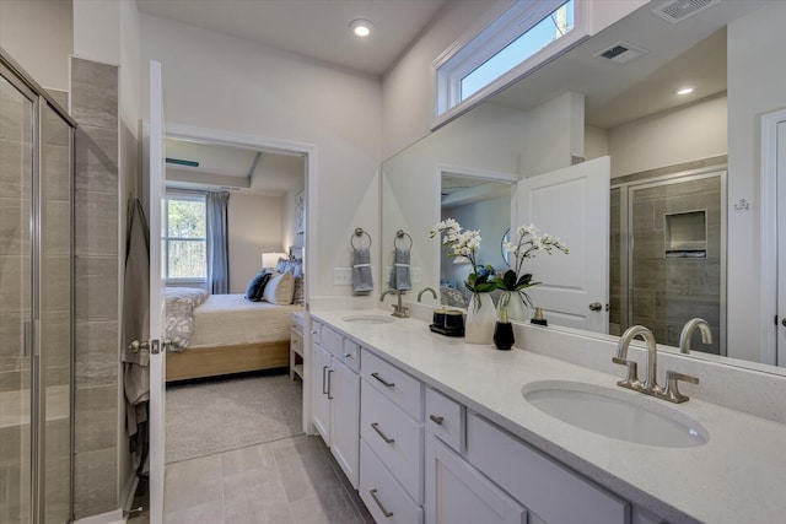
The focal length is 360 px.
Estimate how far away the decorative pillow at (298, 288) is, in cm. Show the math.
Edges: (300, 275), (297, 304)
Actual size ~ 34.0 cm
Apparent size = sqrt((300 - 297)**2 + (304 - 275)**2) = 29 px
Distance = focal length * actual size / apparent size = 360 * 34.0 / 29 = 422.1 cm
